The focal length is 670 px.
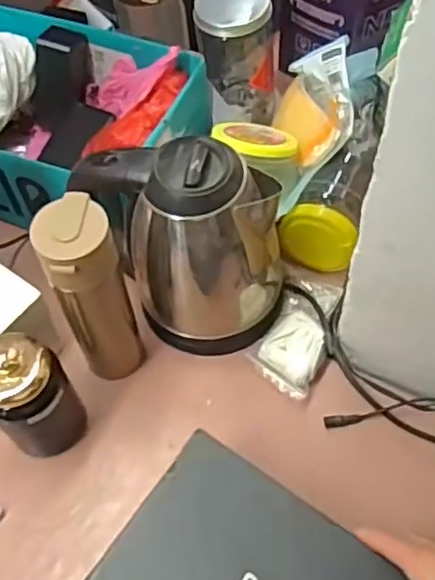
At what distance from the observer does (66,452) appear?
2.237 feet

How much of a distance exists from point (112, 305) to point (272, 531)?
0.247 metres

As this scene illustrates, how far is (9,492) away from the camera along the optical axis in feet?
2.182

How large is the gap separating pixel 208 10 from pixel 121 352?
16.36 inches

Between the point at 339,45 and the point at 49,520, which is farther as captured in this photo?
the point at 339,45

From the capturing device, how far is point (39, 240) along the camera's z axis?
1.760 feet

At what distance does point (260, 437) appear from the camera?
0.681 metres

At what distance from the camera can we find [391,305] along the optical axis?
621 mm

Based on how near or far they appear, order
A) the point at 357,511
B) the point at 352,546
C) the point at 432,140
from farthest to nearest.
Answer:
the point at 357,511
the point at 352,546
the point at 432,140

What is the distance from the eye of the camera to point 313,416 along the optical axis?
688mm

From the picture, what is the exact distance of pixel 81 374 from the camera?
2.451ft

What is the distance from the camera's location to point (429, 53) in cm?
38.2

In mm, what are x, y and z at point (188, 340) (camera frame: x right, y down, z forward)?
(-32, 55, 740)

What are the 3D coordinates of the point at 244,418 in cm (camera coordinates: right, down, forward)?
(2.7, 13.1, 69.1)

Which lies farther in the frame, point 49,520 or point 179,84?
point 179,84

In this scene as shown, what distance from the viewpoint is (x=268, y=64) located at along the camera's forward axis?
2.788ft

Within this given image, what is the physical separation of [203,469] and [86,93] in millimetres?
544

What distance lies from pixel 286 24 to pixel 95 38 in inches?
10.59

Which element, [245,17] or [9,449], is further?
[245,17]

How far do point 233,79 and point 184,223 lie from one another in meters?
0.391

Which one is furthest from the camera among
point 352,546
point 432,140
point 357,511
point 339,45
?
point 339,45

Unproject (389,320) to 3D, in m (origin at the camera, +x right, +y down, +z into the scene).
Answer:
(0.163, 0.028, 0.641)

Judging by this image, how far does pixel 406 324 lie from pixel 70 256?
0.320 m
